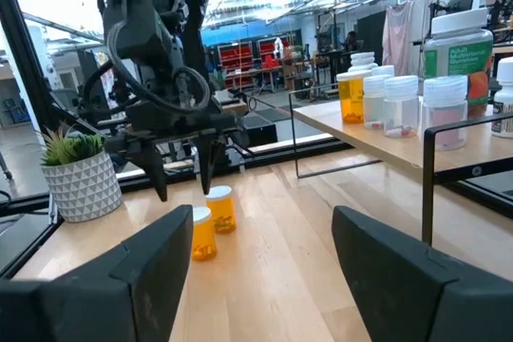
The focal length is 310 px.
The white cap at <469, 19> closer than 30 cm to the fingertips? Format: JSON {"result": false}
